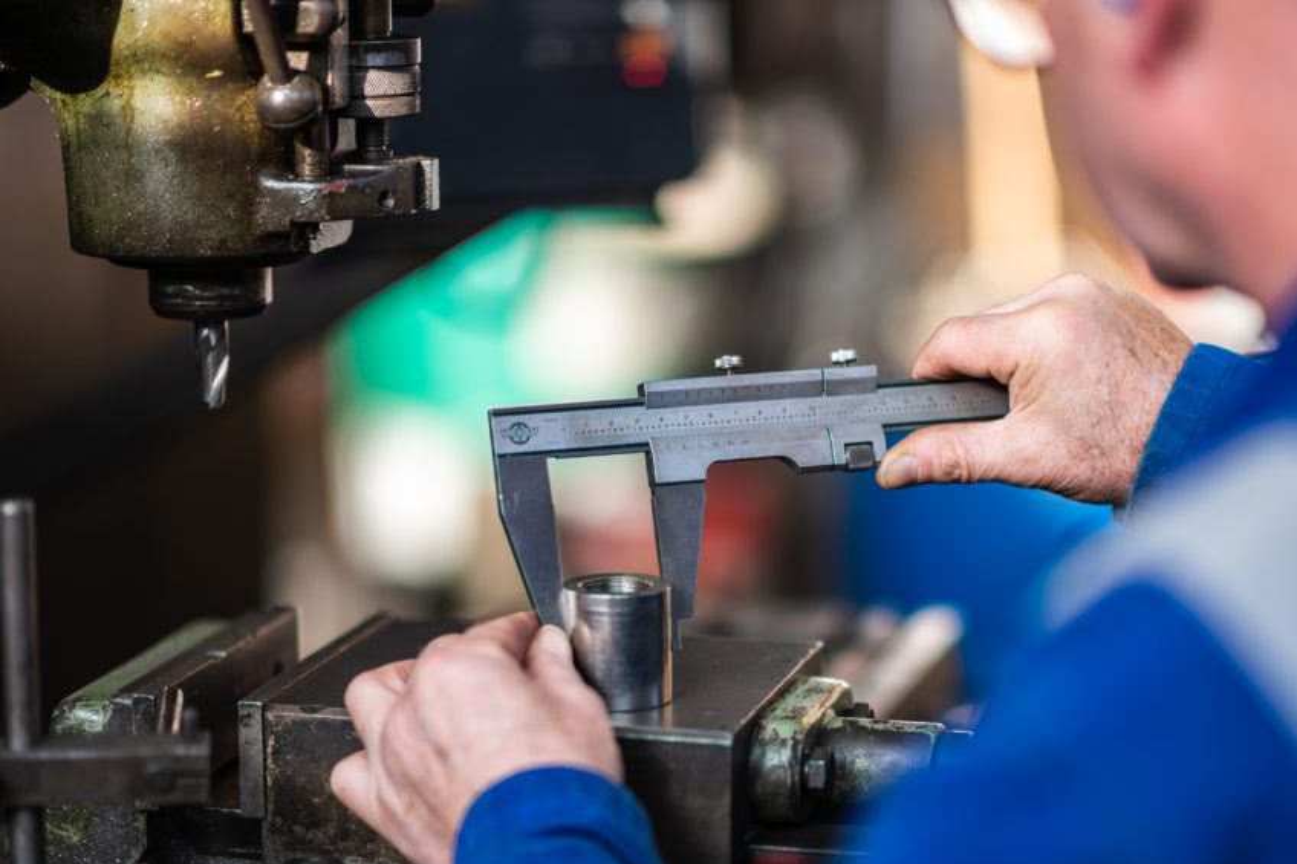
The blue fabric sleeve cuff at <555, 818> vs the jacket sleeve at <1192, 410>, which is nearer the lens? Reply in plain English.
The blue fabric sleeve cuff, I think.
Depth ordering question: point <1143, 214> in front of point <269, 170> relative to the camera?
Yes
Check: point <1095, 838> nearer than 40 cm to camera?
No
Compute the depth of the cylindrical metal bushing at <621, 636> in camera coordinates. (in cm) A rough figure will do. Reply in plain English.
Somewhere near 107 cm.
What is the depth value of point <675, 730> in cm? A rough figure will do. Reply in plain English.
Point <675, 730> sits about 106 cm away.
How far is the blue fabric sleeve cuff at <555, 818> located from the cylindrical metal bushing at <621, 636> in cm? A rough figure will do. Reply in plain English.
Roughly 14 cm.
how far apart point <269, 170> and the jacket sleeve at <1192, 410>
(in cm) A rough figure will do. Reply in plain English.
Best guess: 42 cm.
